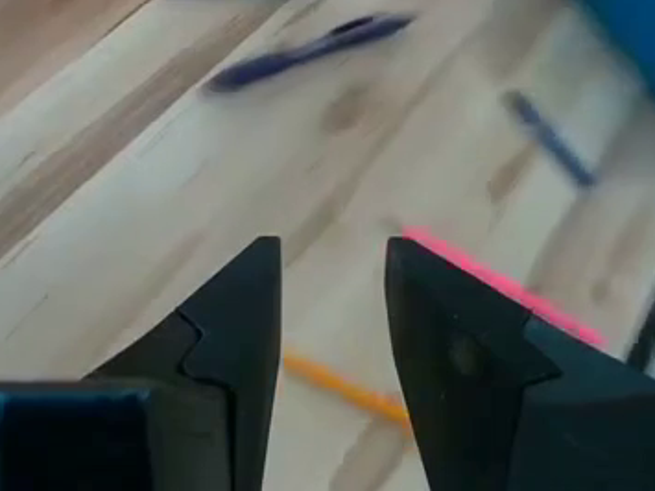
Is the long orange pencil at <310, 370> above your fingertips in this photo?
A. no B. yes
A
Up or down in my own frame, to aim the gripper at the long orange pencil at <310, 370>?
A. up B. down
B
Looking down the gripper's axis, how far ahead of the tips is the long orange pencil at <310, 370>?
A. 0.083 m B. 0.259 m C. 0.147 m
C
